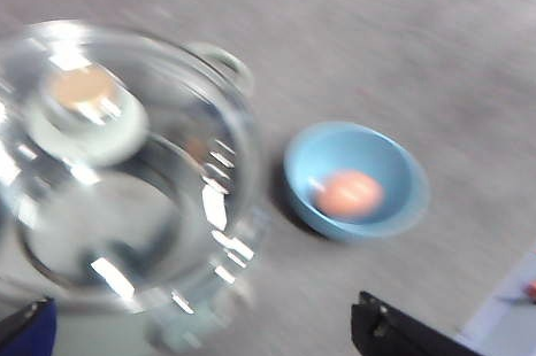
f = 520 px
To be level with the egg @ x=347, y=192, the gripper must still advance thirty-three centimetres.
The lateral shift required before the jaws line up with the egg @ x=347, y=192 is thirteen centimetres to the right.
